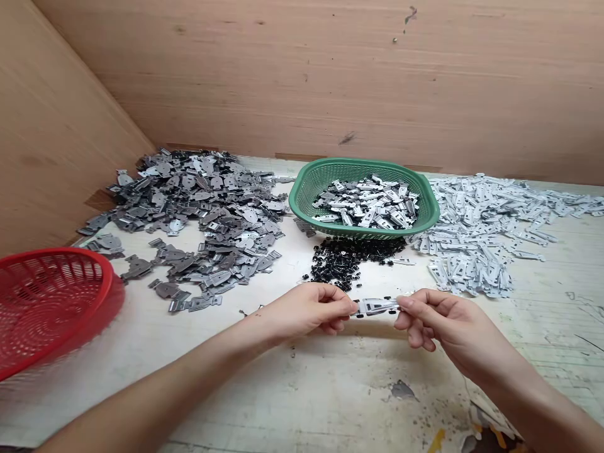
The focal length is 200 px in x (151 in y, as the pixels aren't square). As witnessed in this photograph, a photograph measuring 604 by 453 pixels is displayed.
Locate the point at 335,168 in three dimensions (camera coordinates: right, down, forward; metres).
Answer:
(0.081, -0.186, 0.472)

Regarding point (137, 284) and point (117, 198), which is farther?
point (117, 198)

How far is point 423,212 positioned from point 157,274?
483 mm

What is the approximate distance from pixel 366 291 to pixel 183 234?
366 millimetres

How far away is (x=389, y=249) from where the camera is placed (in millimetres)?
353

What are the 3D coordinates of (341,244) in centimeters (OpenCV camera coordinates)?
(7.5, 4.5, 37.2)

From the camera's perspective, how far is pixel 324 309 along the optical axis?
0.682ft

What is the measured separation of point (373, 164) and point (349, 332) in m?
0.44

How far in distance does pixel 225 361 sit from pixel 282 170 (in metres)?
0.48

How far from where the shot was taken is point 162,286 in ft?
1.11

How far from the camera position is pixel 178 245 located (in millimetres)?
398

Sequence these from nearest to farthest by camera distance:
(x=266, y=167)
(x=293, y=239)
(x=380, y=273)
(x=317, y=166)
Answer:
1. (x=380, y=273)
2. (x=293, y=239)
3. (x=317, y=166)
4. (x=266, y=167)

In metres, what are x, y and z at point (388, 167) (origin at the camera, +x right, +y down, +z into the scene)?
(0.202, -0.183, 0.440)

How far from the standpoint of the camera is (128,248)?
15.78 inches

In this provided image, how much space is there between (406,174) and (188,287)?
507 mm

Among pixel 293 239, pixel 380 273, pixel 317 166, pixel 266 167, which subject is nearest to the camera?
pixel 380 273

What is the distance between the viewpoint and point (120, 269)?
369 millimetres

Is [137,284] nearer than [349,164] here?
Yes

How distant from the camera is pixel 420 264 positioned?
0.34 meters

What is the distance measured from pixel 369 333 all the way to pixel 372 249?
0.17 meters

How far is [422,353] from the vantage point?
0.25 m

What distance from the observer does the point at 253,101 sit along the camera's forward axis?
36.6cm

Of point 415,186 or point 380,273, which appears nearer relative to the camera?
point 380,273
